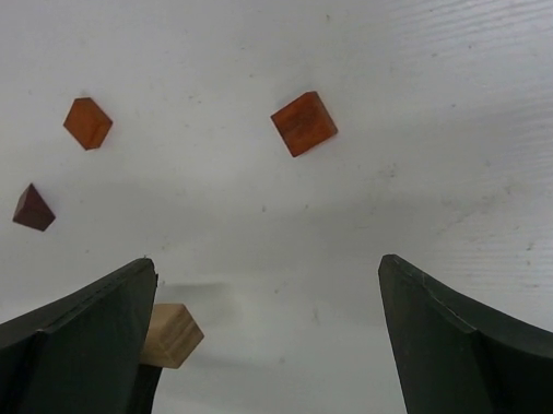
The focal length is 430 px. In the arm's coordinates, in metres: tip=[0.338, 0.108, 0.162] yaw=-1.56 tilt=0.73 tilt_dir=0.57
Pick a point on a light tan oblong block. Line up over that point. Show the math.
Light tan oblong block: at (174, 334)
Going straight down, the gripper lands at: (368, 187)
Offset right in the image ~ -0.104 m
Offset up in the image ~ -0.091 m
Image right, in the arm's axes = (cos(yaw), sin(yaw)) = (cos(-1.56), sin(-1.56)) = (0.011, -1.000)
Image up, in the arm's axes = (-sin(yaw), cos(yaw)) = (1.000, 0.011)
Move = offset right * image right + offset up * image up = -0.104 * (0.011, -1.000) + (-0.091) * (1.000, 0.011) = (-0.092, 0.103) m
New position = tip + move = (0.338, 0.108) + (-0.092, 0.103) = (0.246, 0.211) m
Length of the move = sqrt((-0.092)**2 + 0.103**2) = 0.138 m
Lined up already (within 0.02 m)? 0.138 >= 0.02, so no
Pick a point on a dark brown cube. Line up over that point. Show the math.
Dark brown cube: at (305, 125)
Going straight down, the gripper lands at: (368, 187)
Offset right in the image ~ -0.035 m
Offset up in the image ~ 0.037 m
Image right, in the arm's axes = (cos(yaw), sin(yaw)) = (cos(-1.56), sin(-1.56)) = (0.011, -1.000)
Image up, in the arm's axes = (-sin(yaw), cos(yaw)) = (1.000, 0.011)
Move = offset right * image right + offset up * image up = -0.035 * (0.011, -1.000) + 0.037 * (1.000, 0.011) = (0.037, 0.035) m
New position = tip + move = (0.338, 0.108) + (0.037, 0.035) = (0.375, 0.143) m
Length of the move = sqrt(0.037**2 + 0.035**2) = 0.051 m
Lined up already (within 0.02 m)? 0.051 >= 0.02, so no
